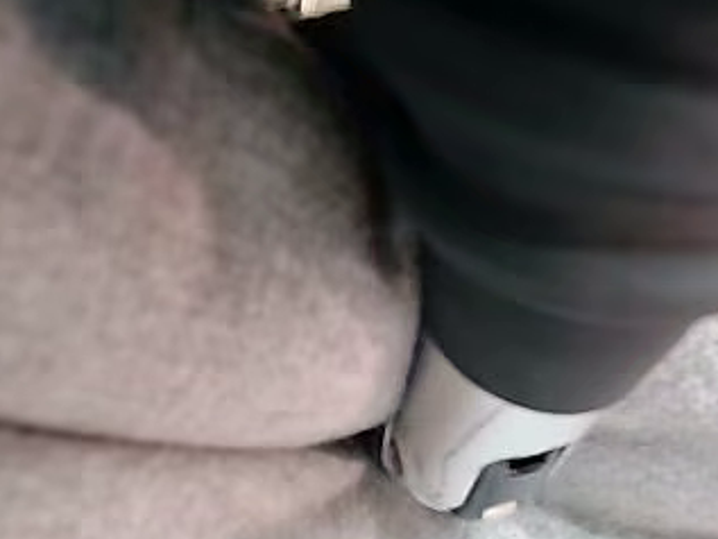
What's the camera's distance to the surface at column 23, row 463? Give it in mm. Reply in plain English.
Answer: Looks like 70 mm.
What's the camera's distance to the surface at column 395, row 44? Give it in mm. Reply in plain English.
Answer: Looks like 66 mm.
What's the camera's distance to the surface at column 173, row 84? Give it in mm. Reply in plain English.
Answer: Looks like 73 mm.
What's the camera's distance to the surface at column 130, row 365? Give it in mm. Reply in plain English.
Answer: Looks like 71 mm.
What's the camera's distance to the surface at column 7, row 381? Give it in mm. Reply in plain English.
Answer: Looks like 69 mm.
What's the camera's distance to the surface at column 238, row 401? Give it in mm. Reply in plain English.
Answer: Looks like 76 mm.
